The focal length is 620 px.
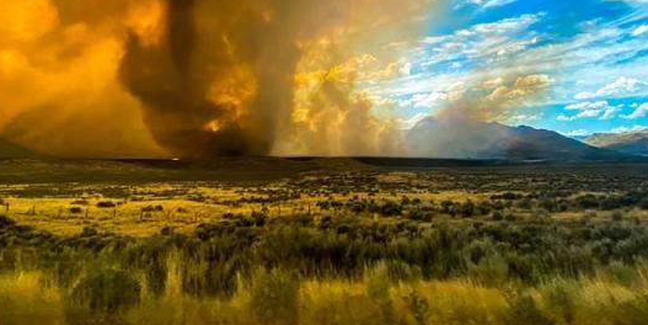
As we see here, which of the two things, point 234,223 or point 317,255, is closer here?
point 317,255

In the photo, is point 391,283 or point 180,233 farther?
point 180,233

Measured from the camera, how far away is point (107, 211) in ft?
127

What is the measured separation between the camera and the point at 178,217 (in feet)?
109

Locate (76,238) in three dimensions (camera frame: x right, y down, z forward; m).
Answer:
(-9.31, 2.85, 23.07)

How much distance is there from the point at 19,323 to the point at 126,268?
12.7ft

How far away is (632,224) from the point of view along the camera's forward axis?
23186 mm

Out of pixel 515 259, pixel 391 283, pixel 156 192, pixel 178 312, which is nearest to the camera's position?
pixel 178 312

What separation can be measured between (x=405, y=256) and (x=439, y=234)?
9.86 feet

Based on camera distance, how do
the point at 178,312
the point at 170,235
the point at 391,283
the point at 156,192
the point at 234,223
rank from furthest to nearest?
the point at 156,192
the point at 234,223
the point at 170,235
the point at 391,283
the point at 178,312

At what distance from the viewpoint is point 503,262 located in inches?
544

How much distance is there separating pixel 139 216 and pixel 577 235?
77.4 feet

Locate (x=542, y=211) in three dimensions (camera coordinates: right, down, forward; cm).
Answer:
(1112, 248, 3214)

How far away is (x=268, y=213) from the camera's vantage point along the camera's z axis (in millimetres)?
33231

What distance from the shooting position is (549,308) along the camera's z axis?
9.35 meters

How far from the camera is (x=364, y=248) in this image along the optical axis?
16.7 meters

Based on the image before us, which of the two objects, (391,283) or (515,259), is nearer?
(391,283)

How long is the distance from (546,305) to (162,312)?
5.71m

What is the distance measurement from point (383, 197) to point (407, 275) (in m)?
34.1

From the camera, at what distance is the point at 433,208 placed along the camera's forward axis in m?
35.2

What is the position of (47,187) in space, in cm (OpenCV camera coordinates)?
(-3327, 305, 7351)

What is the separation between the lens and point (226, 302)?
9947 mm

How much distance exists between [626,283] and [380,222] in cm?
1509
